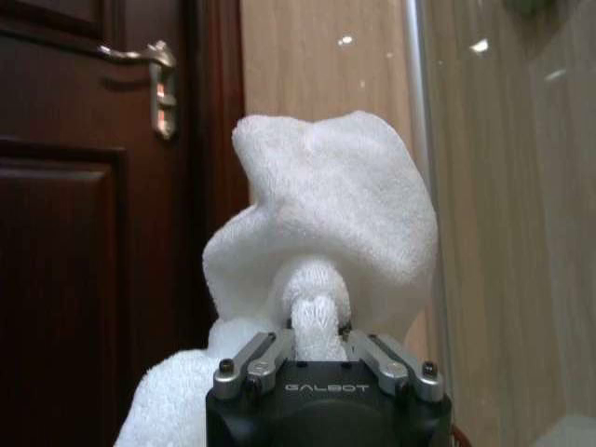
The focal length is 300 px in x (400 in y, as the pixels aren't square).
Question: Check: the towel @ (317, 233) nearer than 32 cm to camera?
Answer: yep

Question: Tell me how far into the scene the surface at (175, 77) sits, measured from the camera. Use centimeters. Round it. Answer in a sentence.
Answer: In this image, the depth of the surface at (175, 77) is roughly 62 cm.

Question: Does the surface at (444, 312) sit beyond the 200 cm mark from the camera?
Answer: nope

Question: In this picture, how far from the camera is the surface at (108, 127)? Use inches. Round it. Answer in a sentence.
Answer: The depth of the surface at (108, 127) is 22 in.

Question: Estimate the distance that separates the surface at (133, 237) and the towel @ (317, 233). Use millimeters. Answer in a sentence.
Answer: From the surface at (133, 237) to the towel @ (317, 233) it is 490 mm.

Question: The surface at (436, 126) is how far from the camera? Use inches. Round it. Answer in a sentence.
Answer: The surface at (436, 126) is at a depth of 36 in.

